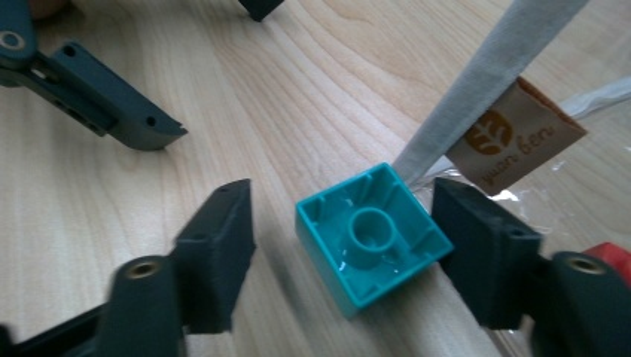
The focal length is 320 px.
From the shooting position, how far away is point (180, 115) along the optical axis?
5.26 inches

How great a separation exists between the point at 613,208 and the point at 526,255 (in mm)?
94

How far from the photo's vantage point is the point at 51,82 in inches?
3.66

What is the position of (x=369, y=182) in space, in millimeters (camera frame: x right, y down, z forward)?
(14, 1, 84)

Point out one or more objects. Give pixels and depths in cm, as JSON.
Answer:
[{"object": "tan fabric tag", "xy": [515, 139], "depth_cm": 7.5}, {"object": "small teal plastic building block", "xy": [374, 238], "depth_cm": 8.4}]

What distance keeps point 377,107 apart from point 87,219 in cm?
11.8

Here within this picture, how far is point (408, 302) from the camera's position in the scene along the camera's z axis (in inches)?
3.91

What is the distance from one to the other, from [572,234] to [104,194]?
0.542ft

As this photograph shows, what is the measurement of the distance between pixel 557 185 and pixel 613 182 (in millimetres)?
24

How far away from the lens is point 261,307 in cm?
9.6

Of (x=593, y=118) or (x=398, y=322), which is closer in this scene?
(x=398, y=322)

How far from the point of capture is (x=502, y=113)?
75 mm

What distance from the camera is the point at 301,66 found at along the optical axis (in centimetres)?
15.4

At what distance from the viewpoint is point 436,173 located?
10.4cm

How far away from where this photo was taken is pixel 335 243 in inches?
3.25

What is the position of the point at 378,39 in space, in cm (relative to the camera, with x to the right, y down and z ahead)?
(3.3, -7.3, 16.9)

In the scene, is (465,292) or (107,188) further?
(107,188)

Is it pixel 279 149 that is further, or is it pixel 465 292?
pixel 279 149
